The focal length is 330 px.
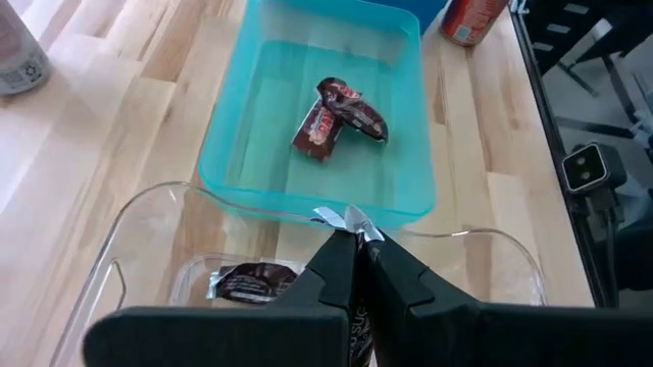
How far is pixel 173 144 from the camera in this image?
1.057 ft

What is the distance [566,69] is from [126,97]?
7.583 ft

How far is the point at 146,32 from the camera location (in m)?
0.380

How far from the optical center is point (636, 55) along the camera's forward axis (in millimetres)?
1846

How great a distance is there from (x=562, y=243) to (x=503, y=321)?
0.392m

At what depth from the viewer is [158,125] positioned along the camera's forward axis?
0.328m

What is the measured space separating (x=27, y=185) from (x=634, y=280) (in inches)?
23.25

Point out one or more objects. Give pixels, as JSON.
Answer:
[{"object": "dark-wrapped candy", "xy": [348, 218]}]

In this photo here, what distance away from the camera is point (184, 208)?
0.296 meters

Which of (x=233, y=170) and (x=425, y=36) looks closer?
(x=233, y=170)

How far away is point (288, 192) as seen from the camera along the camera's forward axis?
1.048ft

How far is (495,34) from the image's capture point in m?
0.503

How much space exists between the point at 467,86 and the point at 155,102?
38.0 centimetres

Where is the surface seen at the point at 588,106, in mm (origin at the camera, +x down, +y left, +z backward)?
(-438, -1421, -1791)

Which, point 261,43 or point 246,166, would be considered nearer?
point 246,166

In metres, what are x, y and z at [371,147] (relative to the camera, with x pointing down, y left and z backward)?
(-0.043, -0.047, -0.362)

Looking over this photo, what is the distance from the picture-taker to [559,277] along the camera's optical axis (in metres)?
0.330

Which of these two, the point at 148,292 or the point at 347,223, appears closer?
the point at 347,223
